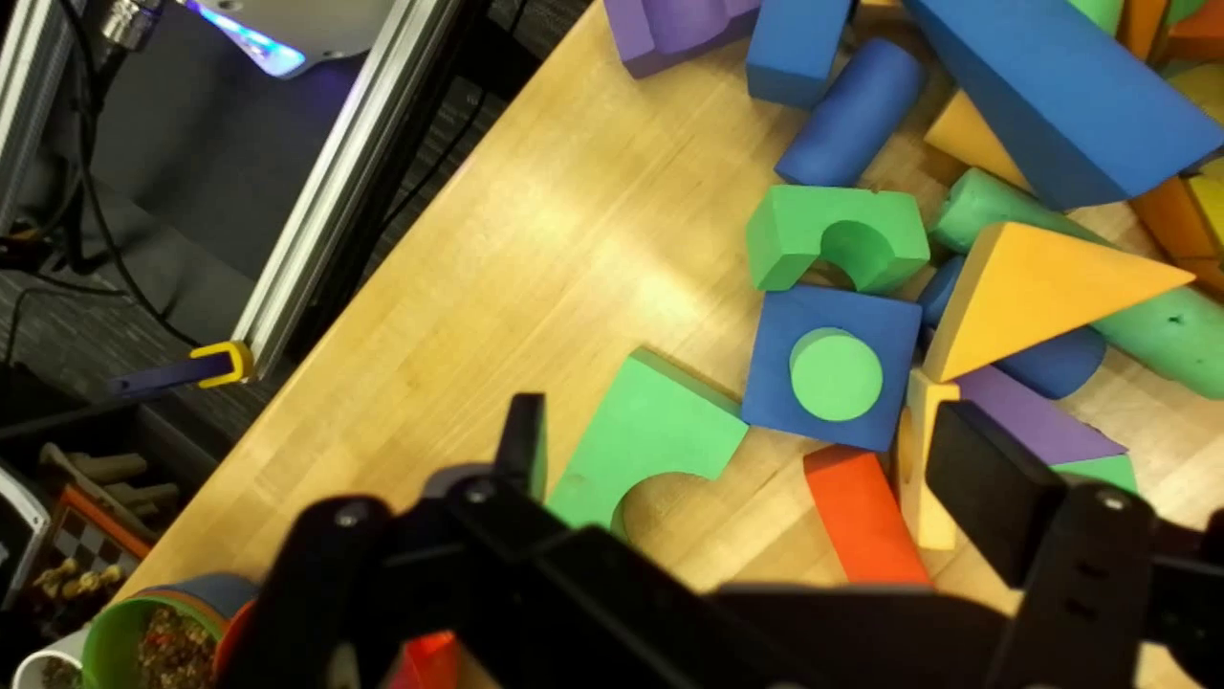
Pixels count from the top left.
<question>Checking: how far is the upright green cylinder from my camera right now? Tell me briefly.</question>
<answer>Around 30.8 centimetres.</answer>
<question>Say the depth of the tabletop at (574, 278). Tell me briefly.</question>
<answer>Around 41.7 centimetres.</answer>
<question>What width must the gripper clear to close on the upright green cylinder? Tell me briefly.</question>
<answer>About 3.9 centimetres, judging by the image.</answer>
<question>How far apart are the small green arch block at (832, 205) and the red block at (865, 521) in real space, point to point? Tell me briefly.</question>
<answer>Just about 16.1 centimetres.</answer>
